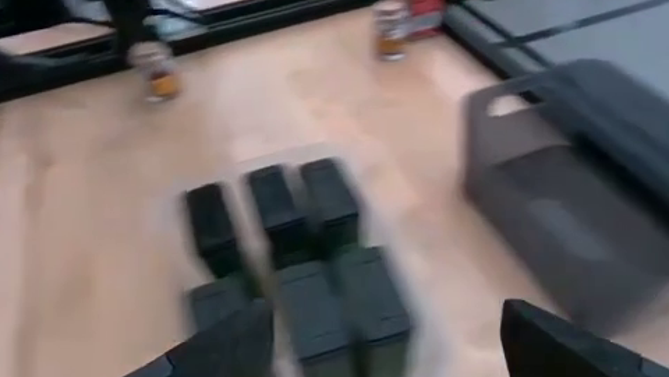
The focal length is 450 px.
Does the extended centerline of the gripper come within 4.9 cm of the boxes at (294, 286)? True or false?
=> False.
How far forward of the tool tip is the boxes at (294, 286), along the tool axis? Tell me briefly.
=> Looking down the gripper's axis, the fingertips are behind the boxes at (294, 286) by 12 cm.
